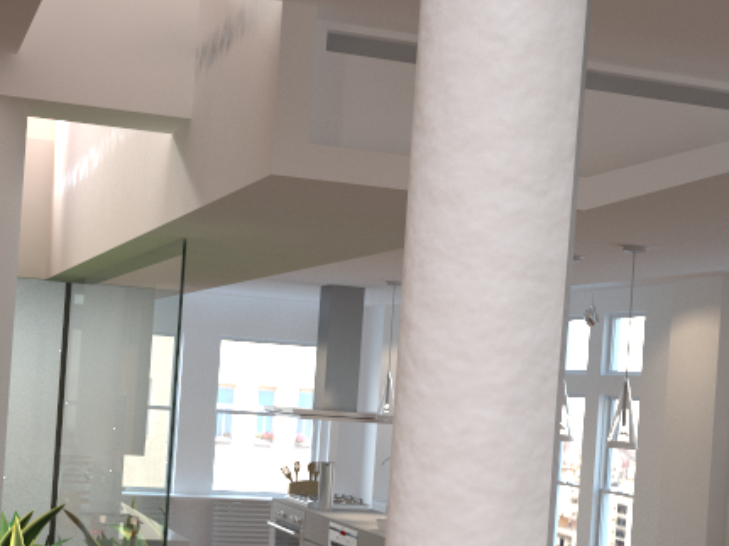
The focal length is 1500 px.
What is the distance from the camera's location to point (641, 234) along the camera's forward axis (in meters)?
6.77

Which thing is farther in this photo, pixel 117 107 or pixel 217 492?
pixel 217 492

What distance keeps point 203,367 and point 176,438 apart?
69 centimetres

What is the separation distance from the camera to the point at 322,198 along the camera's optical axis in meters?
4.24

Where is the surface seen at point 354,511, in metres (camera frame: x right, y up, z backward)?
(-0.08, -1.78, -11.10)

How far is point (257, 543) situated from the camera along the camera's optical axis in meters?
13.9

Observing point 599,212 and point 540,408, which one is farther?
point 599,212

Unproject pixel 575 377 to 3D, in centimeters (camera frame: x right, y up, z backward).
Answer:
(182, -90, -1282)

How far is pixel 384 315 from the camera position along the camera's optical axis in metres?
13.8

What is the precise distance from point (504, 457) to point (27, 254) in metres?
8.35

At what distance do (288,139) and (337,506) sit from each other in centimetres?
768

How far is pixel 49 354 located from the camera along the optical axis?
356 inches

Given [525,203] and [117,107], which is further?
[117,107]

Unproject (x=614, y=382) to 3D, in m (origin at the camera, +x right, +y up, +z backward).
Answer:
(2.04, -0.90, -12.12)

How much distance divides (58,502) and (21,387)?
0.73 metres

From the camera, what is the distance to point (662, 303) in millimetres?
11504

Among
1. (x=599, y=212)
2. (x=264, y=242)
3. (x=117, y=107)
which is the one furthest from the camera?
(x=599, y=212)

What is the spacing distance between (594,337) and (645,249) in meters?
5.37

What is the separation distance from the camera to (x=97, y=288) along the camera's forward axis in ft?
25.8

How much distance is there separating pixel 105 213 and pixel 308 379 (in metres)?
7.70

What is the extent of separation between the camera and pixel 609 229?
666cm

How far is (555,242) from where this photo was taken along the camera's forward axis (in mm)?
885

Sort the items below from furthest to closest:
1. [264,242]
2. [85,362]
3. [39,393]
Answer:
[39,393] → [85,362] → [264,242]
